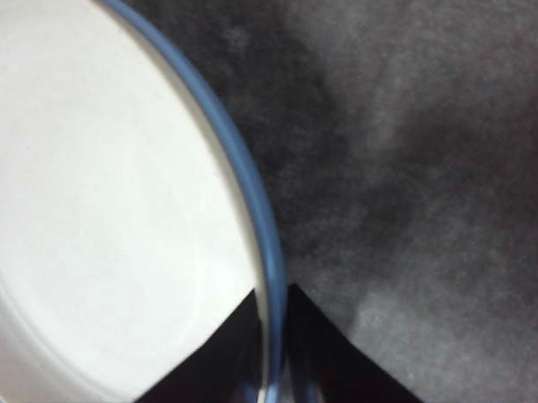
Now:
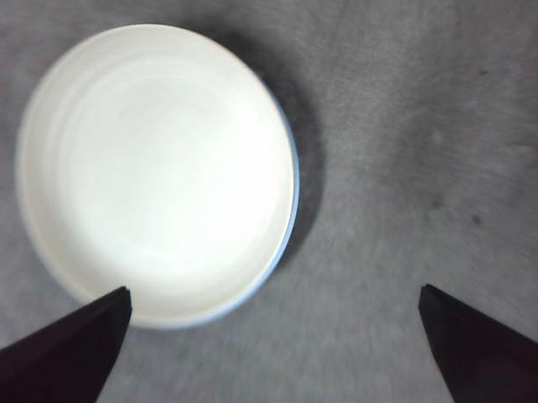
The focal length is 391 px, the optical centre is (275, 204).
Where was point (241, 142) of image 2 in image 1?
[194, 202]
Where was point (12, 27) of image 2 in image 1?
out of view
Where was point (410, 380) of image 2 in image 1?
out of view
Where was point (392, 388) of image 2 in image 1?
out of view
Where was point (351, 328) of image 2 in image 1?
out of view
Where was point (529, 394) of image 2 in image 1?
on the gripper
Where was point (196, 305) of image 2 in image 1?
out of view
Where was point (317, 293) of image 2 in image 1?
out of view
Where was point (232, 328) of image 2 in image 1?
out of view
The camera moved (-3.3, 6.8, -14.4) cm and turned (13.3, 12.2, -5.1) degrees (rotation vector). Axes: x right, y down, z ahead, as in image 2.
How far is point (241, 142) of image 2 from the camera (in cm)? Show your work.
Same point in image 1: (194, 202)
Lens distortion: small
With the camera's turn undone = (194, 202) rotated by (-13.3, -12.2, 5.1) degrees = (94, 286)
Disparity in x = 94 - 241 = -147 px
Pixels from centre = 94 - 275 = -181 px
Depth = (focal length * move right - pixels from centre * move ahead) / disparity = (391 * (-3.3) - (-181) * (-14.4)) / (-147) = (-1290.3 - 2606.4) / (-147) = -3896.7 / (-147) = 26.5 cm
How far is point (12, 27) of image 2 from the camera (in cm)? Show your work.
Same point in image 1: out of view, so can't triangulate
Depth ~ 33.7 cm
